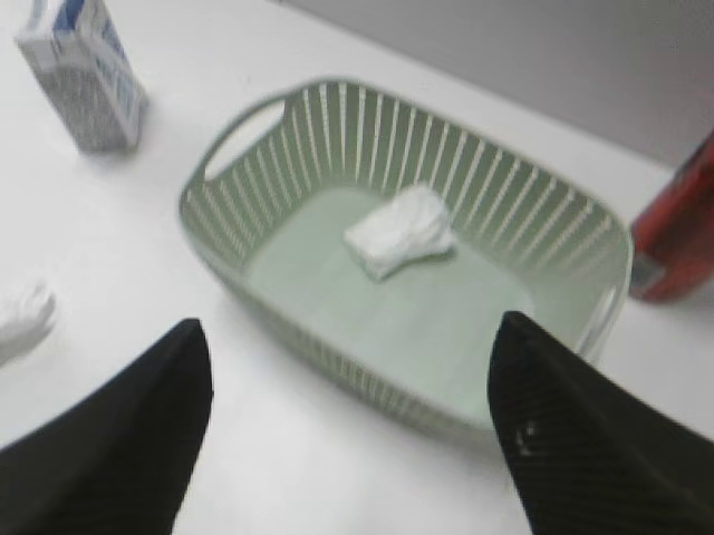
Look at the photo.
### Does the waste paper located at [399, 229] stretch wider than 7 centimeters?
No

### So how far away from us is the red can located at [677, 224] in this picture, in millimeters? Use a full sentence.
From where the picture was taken, the red can located at [677, 224] is about 293 millimeters away.

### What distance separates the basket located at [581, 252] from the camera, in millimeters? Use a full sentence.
The distance from the camera to the basket located at [581, 252] is 291 millimeters.

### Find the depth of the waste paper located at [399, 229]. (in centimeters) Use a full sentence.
Measured from the camera, the waste paper located at [399, 229] is 33.3 centimeters away.

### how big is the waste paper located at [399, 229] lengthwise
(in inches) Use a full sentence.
The actual length of the waste paper located at [399, 229] is close to 2.5 inches.

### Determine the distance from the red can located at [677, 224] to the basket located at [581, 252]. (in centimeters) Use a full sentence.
In the real scene, the red can located at [677, 224] and the basket located at [581, 252] are separated by 5.4 centimeters, point to point.

